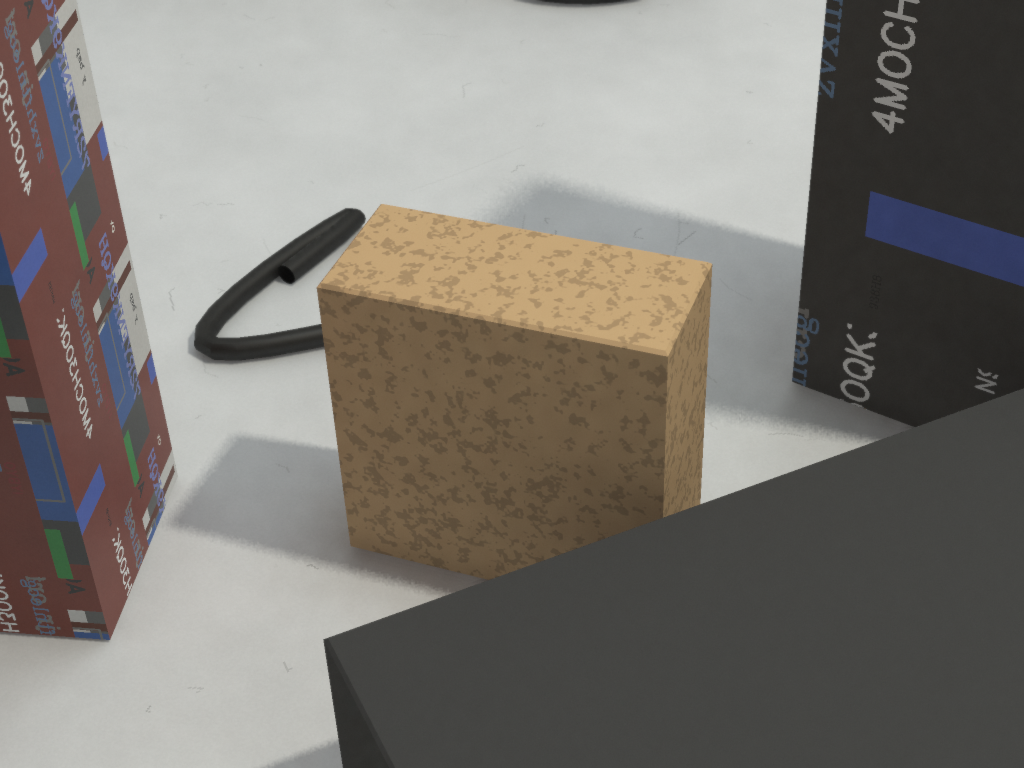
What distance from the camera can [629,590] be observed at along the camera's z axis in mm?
340

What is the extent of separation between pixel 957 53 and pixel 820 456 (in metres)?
0.11

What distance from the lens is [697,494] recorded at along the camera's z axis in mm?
411

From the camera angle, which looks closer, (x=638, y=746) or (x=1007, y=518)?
(x=638, y=746)

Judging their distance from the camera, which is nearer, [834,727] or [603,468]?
[834,727]

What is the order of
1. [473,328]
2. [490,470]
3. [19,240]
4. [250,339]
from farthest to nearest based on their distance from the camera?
[250,339], [490,470], [473,328], [19,240]

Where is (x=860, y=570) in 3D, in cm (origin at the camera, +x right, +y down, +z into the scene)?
(7.0, 3.8, 34.2)

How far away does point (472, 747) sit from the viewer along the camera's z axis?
1.018 ft

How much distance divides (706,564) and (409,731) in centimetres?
7.2

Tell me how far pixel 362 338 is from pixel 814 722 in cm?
13.0

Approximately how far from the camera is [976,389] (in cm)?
42.9

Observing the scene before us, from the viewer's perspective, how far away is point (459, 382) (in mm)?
372

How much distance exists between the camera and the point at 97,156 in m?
0.37

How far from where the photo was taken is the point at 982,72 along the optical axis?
1.244 feet

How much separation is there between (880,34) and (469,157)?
19.9 centimetres

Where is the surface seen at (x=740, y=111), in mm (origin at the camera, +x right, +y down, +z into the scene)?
(78, -93, 579)

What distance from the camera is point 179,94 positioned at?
0.60 metres
